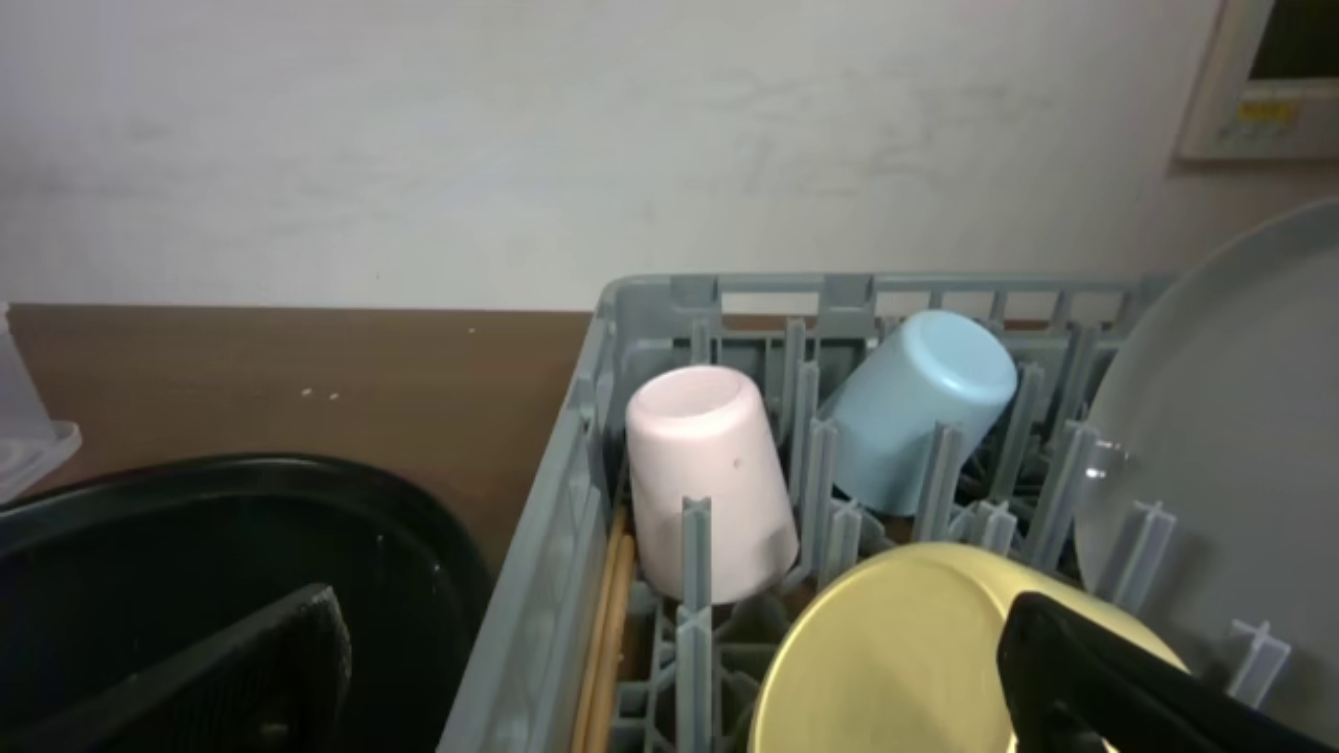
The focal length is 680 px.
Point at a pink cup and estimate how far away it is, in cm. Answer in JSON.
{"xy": [699, 431], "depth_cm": 26.7}
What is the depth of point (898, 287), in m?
0.417
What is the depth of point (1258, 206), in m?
0.545
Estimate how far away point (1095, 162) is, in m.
0.542
